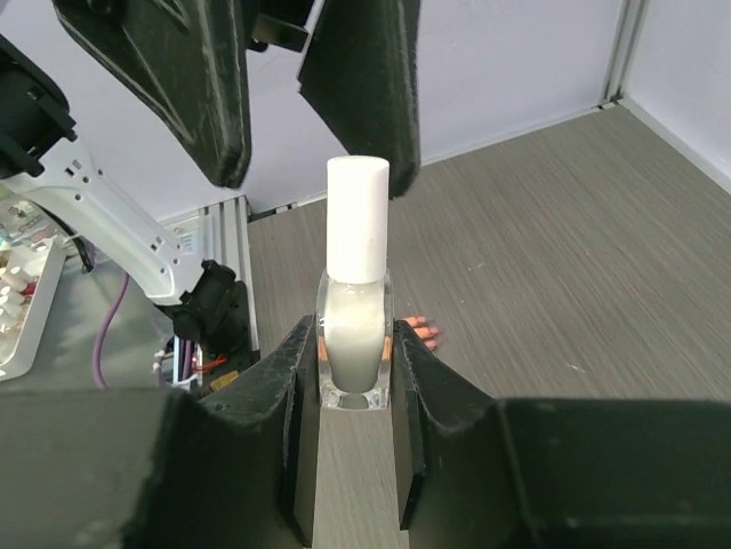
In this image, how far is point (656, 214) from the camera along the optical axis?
2.070 feet

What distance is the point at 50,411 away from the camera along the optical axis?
3.3 cm

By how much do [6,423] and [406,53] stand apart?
0.428ft

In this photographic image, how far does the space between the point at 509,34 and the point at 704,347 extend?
0.545 meters

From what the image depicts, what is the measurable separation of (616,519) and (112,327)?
802 mm

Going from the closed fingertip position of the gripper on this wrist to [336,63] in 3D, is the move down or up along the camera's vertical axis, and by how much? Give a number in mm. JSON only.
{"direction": "up", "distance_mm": 88}

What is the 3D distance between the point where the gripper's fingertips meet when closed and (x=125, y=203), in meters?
0.394

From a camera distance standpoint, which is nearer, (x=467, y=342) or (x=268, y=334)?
(x=467, y=342)

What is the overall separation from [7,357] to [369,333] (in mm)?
779

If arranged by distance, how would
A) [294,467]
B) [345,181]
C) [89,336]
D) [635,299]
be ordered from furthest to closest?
[89,336]
[635,299]
[345,181]
[294,467]

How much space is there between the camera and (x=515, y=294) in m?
0.596

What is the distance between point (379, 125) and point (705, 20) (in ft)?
2.483

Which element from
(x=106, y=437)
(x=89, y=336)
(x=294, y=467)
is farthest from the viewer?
(x=89, y=336)

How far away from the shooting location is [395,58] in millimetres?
130

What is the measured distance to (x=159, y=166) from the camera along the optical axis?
2.498 feet

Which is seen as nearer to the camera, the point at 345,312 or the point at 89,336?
the point at 345,312

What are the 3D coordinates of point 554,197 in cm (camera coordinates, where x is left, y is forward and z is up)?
(-28.9, 68.8, 11.8)

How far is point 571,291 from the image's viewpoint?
583mm

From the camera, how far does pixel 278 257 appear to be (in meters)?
0.728

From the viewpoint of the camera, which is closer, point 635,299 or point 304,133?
point 635,299

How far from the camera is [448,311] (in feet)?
1.971

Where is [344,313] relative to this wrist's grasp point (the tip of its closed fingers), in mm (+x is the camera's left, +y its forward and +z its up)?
(3, -32, 7)

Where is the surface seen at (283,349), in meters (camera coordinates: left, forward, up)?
(0.021, 0.110, -0.019)

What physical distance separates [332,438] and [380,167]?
47.2 cm

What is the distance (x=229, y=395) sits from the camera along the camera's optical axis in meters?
0.081

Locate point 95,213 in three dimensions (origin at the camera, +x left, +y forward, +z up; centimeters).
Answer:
(25.7, 42.0, 5.7)

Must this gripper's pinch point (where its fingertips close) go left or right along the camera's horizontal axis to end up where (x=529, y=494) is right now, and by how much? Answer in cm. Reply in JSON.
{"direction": "right", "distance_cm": 1.6}
